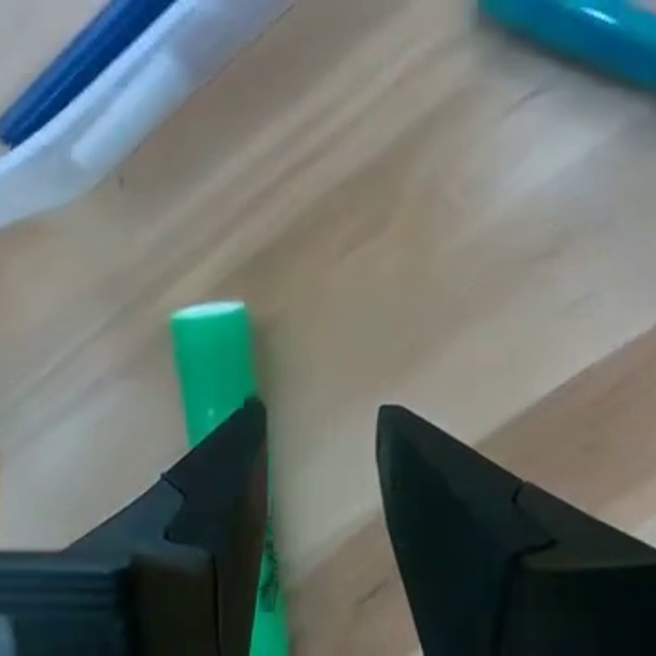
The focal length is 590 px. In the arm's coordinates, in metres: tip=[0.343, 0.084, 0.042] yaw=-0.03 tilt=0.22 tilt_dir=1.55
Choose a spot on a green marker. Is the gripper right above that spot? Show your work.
Green marker: at (210, 327)
Spot straight below the gripper: (320, 394)
Offset right in the image ≈ -0.027 m
Offset up in the image ≈ 0.017 m
Image right, in the arm's axes = (cos(yaw), sin(yaw)) = (cos(-0.03), sin(-0.03)) = (1.000, -0.030)
Image up, in the arm's axes = (-sin(yaw), cos(yaw)) = (0.030, 1.000)
Move = offset right × image right + offset up × image up = -0.027 × (1.000, -0.030) + 0.017 × (0.030, 1.000) = (-0.026, 0.018) m
Target = tip + move = (0.343, 0.084) + (-0.026, 0.018) = (0.317, 0.102) m
Length of the move = √((-0.026)² + 0.018²) = 0.032 m
Lined up (within 0.02 m)? 0.032 ≥ 0.02, so no
